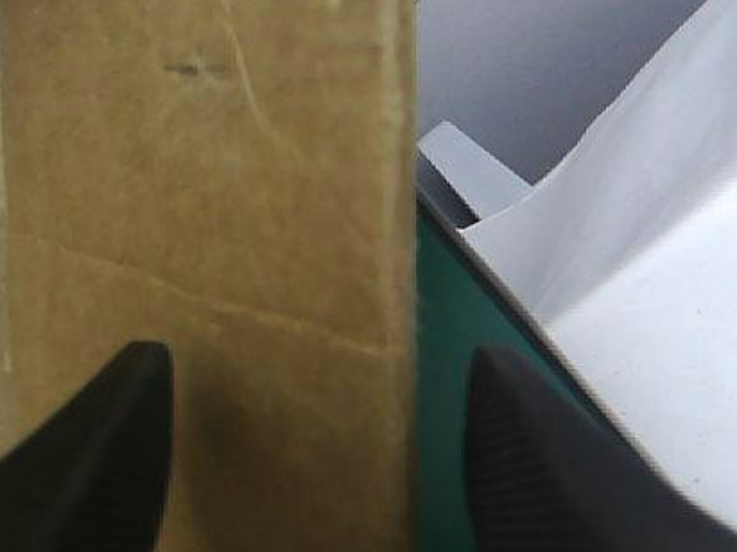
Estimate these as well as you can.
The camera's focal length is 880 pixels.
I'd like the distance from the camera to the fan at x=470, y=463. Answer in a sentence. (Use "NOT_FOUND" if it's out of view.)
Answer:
NOT_FOUND
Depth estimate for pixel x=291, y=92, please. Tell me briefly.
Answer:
Somewhere near 4.2 inches.
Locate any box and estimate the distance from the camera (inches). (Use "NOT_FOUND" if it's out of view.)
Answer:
x=221, y=112, 4.7 inches
